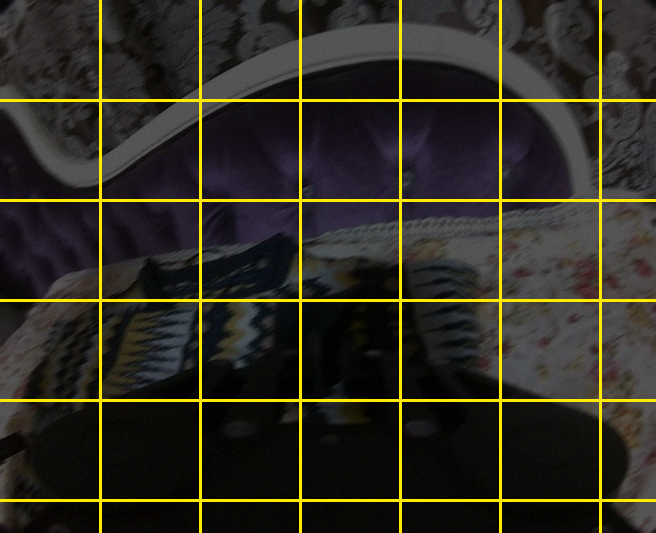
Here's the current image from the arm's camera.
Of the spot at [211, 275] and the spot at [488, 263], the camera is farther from the spot at [211, 275].
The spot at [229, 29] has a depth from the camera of 229 mm.
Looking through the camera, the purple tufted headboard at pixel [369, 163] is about 257 mm away.
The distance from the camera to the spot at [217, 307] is 236 mm.
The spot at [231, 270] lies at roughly 285 mm from the camera.
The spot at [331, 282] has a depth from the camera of 229 mm.
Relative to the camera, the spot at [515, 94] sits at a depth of 212 mm.
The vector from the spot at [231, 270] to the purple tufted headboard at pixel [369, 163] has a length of 163 mm.
